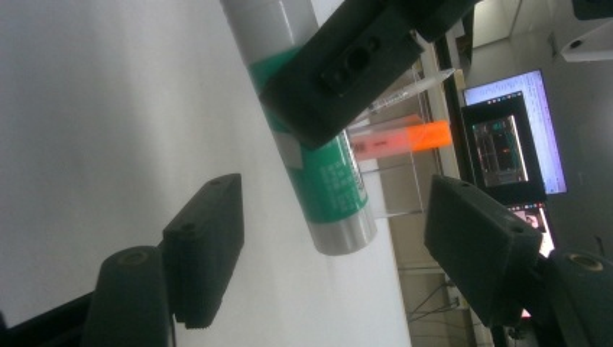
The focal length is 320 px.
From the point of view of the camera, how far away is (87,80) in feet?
0.412

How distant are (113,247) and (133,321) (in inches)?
3.55

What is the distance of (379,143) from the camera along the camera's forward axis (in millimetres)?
280

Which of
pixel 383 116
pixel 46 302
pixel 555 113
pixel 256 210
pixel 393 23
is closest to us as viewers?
pixel 393 23

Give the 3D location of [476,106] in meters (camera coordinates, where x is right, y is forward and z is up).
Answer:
(0.875, 1.606, 0.344)

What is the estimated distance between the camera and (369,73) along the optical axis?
0.081 metres

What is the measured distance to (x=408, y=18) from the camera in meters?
0.073

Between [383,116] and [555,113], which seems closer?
[383,116]

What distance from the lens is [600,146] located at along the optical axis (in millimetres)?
3079

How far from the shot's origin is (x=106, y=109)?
0.428 feet

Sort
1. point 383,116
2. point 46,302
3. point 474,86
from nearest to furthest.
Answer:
point 46,302 → point 383,116 → point 474,86

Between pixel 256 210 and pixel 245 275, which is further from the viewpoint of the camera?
pixel 256 210

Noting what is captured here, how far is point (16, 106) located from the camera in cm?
10.4

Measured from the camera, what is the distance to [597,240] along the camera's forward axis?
3.231 meters

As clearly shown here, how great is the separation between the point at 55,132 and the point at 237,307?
121 millimetres

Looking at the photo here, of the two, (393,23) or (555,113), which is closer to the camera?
(393,23)

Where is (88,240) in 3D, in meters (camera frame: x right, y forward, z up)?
(-0.080, 0.115, -0.025)

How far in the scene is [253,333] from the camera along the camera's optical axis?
183 millimetres

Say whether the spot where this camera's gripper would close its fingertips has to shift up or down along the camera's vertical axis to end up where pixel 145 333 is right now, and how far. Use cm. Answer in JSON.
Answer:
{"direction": "down", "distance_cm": 1.7}

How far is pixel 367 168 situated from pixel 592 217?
417.8cm

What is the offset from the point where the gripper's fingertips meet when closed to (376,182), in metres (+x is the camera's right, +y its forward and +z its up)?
(0.054, 0.170, -0.002)

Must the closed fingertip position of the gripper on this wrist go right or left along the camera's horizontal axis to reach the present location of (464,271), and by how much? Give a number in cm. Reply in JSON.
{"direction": "right", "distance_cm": 3.3}

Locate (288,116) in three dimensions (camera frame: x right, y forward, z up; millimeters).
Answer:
(-5, 88, 16)

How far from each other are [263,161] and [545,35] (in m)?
4.490

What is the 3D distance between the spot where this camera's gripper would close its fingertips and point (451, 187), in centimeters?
4.0

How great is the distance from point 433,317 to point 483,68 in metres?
3.394

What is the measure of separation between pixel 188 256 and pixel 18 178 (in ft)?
0.258
